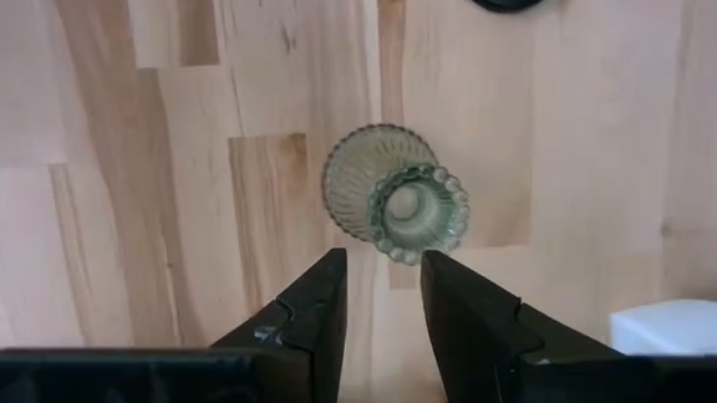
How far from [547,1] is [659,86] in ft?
0.31

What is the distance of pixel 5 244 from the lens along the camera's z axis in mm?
228

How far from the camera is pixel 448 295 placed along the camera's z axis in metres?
0.08

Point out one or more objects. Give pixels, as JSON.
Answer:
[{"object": "greenish ribbed glass holder", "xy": [392, 210]}]

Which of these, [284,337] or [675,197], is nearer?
[284,337]

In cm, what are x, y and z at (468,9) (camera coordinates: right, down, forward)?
(6.4, -11.3, 23.7)

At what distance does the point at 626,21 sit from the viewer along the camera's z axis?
250 millimetres

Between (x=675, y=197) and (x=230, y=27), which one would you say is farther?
(x=675, y=197)

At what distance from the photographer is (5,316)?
0.23 meters

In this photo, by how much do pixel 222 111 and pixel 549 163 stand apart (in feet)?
0.67

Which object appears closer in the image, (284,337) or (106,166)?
(284,337)

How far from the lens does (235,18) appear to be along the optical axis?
0.22 m

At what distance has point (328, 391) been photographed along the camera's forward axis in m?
0.08

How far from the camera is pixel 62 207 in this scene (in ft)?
0.75

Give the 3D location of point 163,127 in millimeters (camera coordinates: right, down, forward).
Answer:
(-112, -42, 228)

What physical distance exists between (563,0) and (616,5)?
3.5cm

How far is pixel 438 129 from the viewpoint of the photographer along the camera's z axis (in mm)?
247

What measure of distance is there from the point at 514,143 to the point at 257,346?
23.2cm
